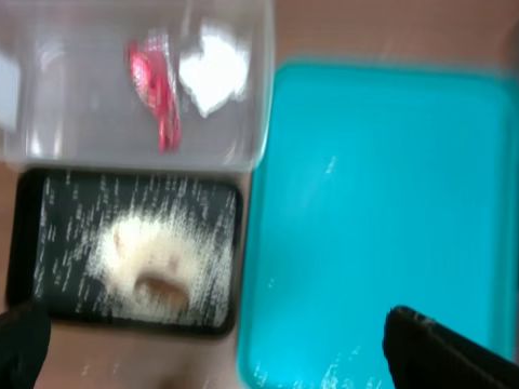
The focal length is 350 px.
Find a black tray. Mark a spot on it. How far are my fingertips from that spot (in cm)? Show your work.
Where the fingertips would meet: at (214, 319), depth ≈ 9.5 cm
Black tray: at (50, 282), depth ≈ 44.1 cm
Ahead = object depth - fingertip depth = 44.1 - 9.5 = 34.6 cm
Right of the fingertips ≈ -21.0 cm
Down from the fingertips ≈ 7.6 cm
Total distance = sqrt(ahead^2 + right^2 + down^2) = sqrt(34.6^2 + (-21.0)^2 + 7.6^2) = 41.2 cm
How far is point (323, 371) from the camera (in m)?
0.415
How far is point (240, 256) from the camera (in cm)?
42.6
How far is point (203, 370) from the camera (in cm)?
42.3
